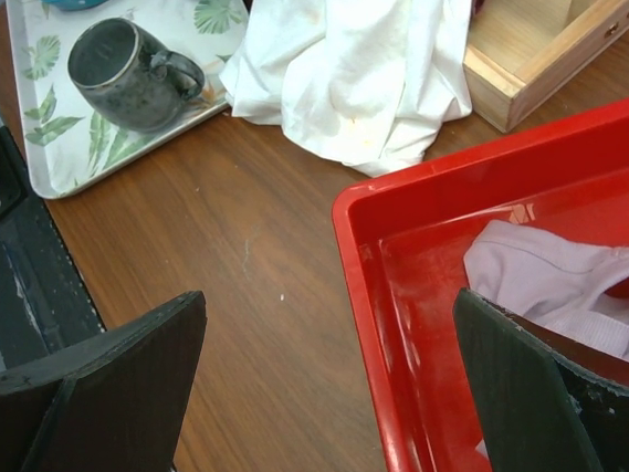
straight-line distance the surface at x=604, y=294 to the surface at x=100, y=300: 44.2 centimetres
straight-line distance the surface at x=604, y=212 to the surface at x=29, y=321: 54.6 centimetres
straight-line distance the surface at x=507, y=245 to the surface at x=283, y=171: 21.6 centimetres
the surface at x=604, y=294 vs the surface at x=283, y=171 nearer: the surface at x=604, y=294
